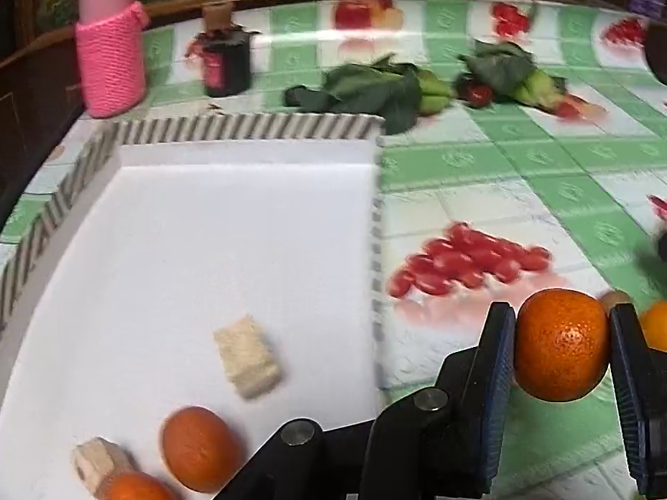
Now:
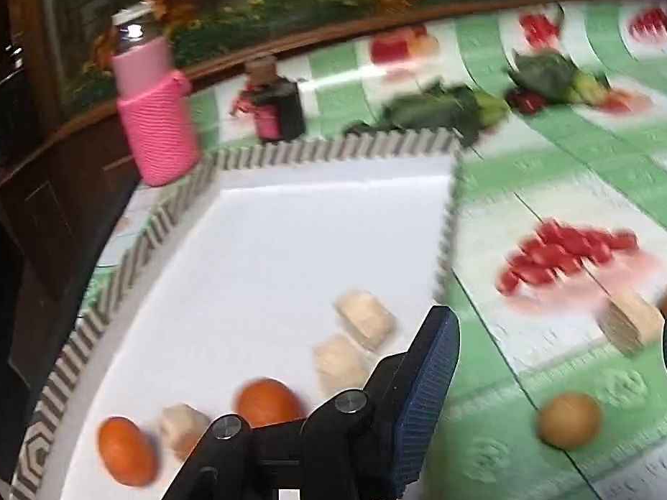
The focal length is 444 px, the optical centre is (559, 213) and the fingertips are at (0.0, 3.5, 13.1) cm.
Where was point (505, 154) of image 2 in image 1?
[438, 145]
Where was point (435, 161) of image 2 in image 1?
[353, 148]
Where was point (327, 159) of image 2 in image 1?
[236, 138]
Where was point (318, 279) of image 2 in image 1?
[216, 268]
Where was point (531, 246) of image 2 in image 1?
[435, 250]
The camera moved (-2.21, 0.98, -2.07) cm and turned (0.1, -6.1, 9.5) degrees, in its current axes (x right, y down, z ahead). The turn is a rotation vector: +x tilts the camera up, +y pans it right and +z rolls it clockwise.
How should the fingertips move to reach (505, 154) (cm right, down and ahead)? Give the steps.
In image 1: (438, 145)
Lens distortion: too large to triangulate
Depth by eye ~ 37.1 cm
Right of the camera = (x - centre x) * depth / focal length = (505 - 559) * 37.1 / 444 = -4.5 cm
Down from the camera = (y - centre y) * depth / focal length = (154 - 213) * 37.1 / 444 = -4.9 cm
Offset = (right, down, depth) - fingertips = (-4.5, -4.9, 37.1) - (0.0, 3.5, 13.1) = (-4.5, -8.4, 24.0) cm
Between the fingers? no
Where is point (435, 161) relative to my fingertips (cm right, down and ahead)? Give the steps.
In image 1: (353, 148)
Lens distortion: too large to triangulate
Depth by eye ~ 31.7 cm
Right of the camera ~ -9.1 cm
Down from the camera ~ -3.8 cm
Offset = (right, down, depth) - fingertips = (-9.1, -3.8, 31.7) - (0.0, 3.5, 13.1) = (-9.1, -7.3, 18.6) cm
Between the fingers? no
